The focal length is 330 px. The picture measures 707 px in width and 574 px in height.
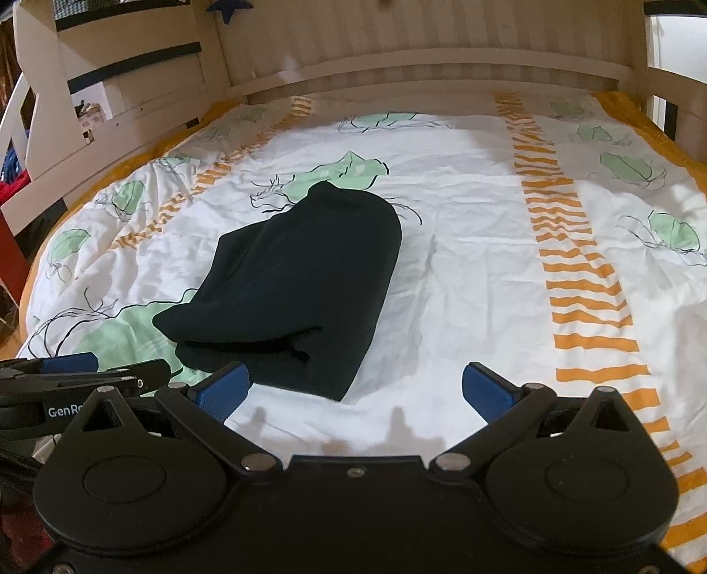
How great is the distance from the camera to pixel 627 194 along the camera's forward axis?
0.386 meters

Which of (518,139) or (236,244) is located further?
(518,139)

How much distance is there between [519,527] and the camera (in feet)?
0.121

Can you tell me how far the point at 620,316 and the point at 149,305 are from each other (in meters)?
0.521

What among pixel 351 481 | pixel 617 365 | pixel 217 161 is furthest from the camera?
pixel 217 161

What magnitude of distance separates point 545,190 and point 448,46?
35.50 inches

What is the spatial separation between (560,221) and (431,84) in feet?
3.120

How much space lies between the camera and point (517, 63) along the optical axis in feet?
2.868

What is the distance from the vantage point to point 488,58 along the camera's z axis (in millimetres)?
905

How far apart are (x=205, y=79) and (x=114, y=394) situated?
5.152 feet

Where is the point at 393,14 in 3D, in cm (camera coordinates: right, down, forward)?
(14.4, -106.1, 92.3)

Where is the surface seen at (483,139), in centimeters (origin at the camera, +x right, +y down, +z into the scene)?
(29.1, -34.6, 65.4)

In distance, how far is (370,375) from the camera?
25.8 centimetres

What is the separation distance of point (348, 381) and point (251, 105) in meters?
1.415

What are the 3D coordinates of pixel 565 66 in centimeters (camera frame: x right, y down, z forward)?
(75.7, -80.9, 79.4)

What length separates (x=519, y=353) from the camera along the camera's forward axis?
0.810ft

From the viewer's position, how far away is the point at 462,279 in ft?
1.085

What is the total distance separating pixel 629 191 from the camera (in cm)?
39.2

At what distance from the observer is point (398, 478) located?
0.053 meters

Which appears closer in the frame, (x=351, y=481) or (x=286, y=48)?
(x=351, y=481)

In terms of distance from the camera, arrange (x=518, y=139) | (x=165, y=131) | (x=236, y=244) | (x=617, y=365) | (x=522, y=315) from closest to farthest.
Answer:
(x=617, y=365) → (x=522, y=315) → (x=236, y=244) → (x=518, y=139) → (x=165, y=131)

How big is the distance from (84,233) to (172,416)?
774 millimetres

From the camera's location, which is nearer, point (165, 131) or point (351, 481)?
point (351, 481)
